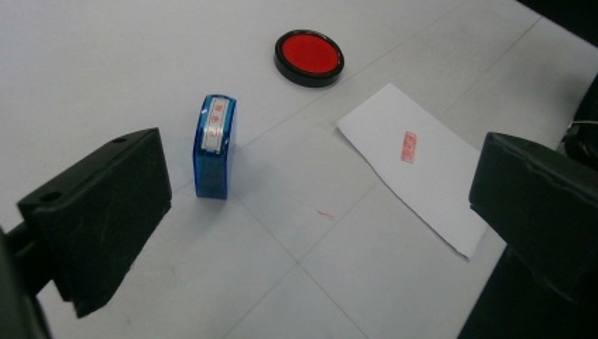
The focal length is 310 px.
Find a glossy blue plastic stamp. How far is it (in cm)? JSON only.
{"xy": [215, 133], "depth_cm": 17.4}
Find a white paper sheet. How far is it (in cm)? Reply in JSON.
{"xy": [389, 127], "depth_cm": 27.9}
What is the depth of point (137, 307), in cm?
16.4
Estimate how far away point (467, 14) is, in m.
0.43
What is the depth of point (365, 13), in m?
0.37
